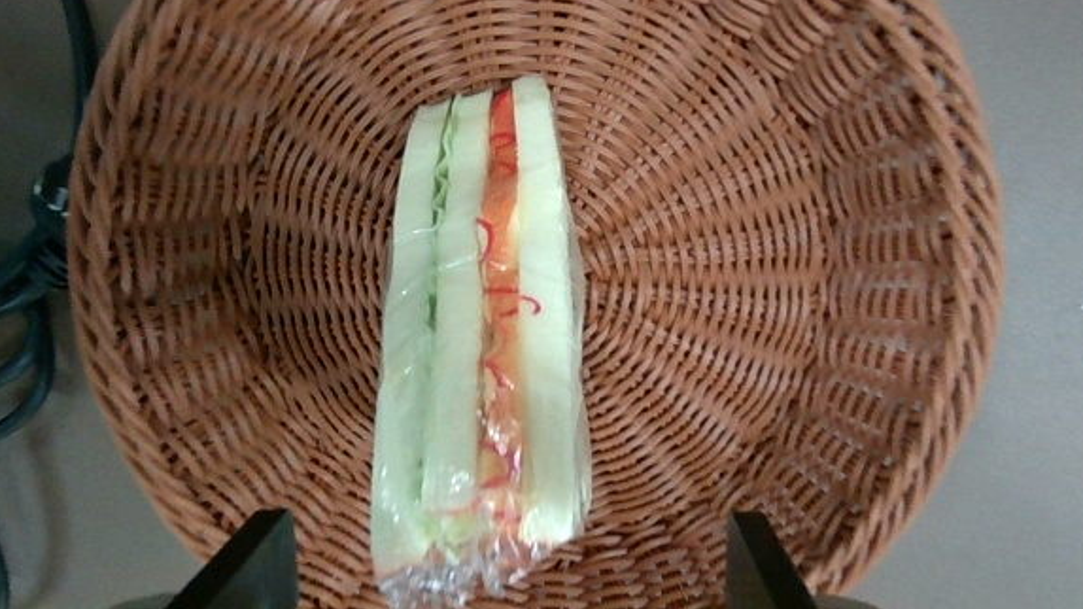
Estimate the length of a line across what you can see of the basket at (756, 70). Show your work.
True size ≈ 29.4 cm
Edge pixels: (72, 261), (1000, 261)
Size in the image = 1000 - 72 = 928 px
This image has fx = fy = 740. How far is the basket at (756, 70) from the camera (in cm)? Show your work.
Distance = focal length × true size / size in the image = 740 × 29.4 / 928 = 23.4 cm
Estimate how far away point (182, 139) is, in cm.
24.4
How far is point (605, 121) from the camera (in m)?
0.26
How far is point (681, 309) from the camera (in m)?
0.27
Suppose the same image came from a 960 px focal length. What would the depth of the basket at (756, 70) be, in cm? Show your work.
Distance = focal length × true size / size in the image = 960 × 29.4 / 928 = 30.4 cm
